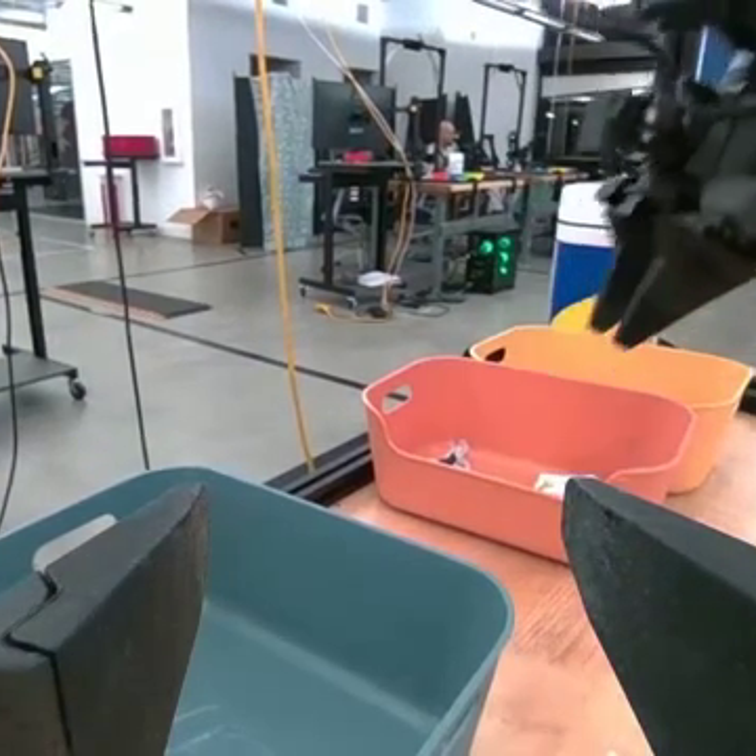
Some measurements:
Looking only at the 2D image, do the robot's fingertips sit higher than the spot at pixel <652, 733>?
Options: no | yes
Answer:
yes
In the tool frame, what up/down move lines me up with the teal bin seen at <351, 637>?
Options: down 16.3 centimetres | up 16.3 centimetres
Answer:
down 16.3 centimetres
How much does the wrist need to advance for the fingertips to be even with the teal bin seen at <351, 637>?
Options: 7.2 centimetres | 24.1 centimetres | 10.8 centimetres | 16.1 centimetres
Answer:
16.1 centimetres
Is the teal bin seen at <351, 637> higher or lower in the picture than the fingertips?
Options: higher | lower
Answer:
lower
